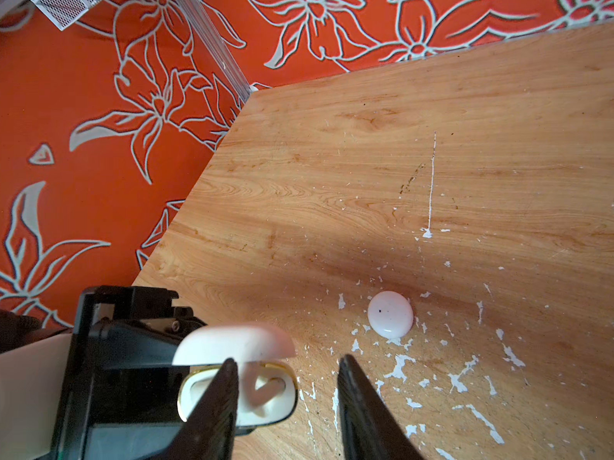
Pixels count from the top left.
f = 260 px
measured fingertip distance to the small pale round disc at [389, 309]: 24cm
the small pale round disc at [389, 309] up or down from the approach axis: down
